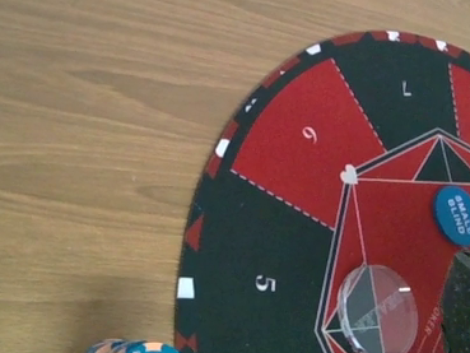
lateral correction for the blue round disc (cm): 20.2 right
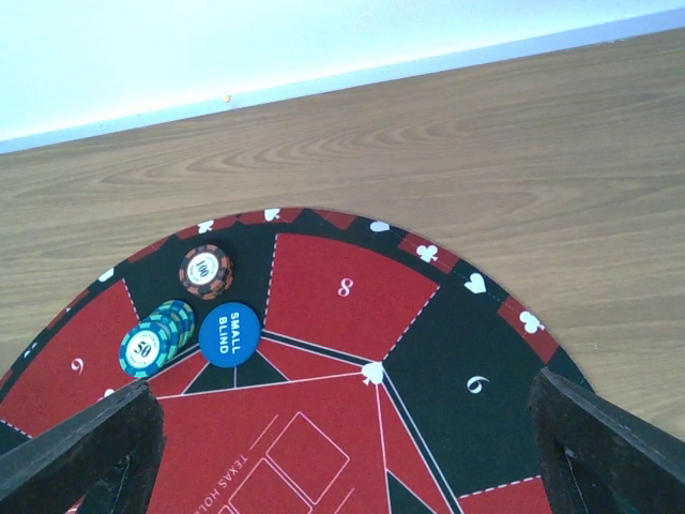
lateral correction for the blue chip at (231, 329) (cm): 8.4 left
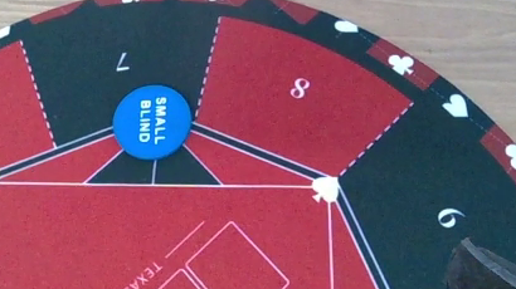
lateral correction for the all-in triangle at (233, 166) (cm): 1.0 right
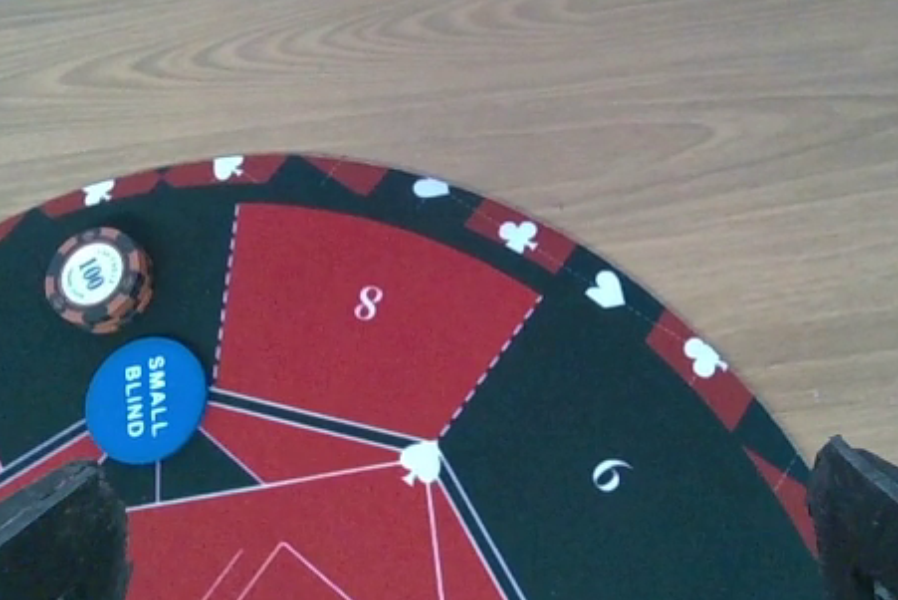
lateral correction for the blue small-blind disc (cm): 12.2 left
